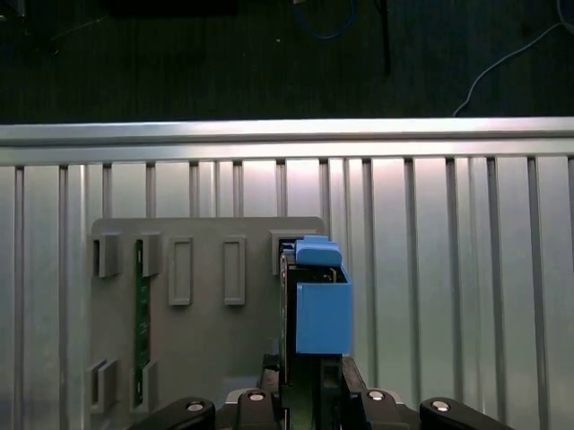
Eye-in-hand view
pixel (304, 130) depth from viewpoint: 327 millimetres
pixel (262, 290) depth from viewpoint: 311 millimetres
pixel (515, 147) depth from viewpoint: 334 millimetres
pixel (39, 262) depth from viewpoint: 315 millimetres
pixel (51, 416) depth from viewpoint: 311 millimetres
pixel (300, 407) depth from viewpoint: 127 millimetres
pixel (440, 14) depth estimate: 1201 millimetres
